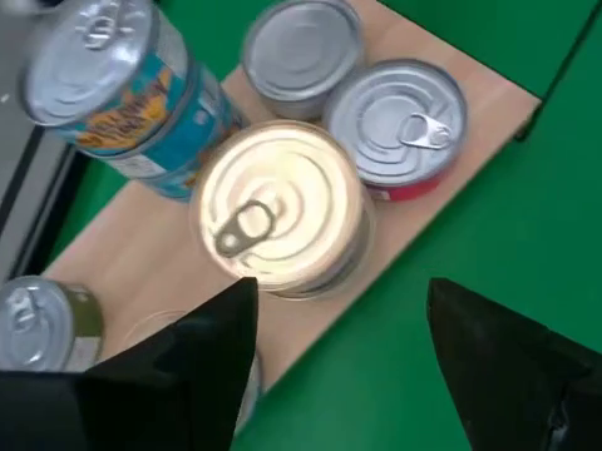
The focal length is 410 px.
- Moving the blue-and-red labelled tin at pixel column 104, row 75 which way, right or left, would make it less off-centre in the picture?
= right
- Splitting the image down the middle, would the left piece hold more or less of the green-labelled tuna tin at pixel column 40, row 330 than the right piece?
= more
